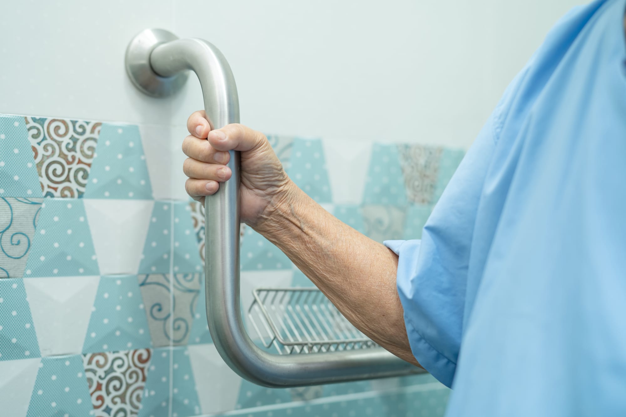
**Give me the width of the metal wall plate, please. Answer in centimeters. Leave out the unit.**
8.2

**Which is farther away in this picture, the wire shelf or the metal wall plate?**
wire shelf

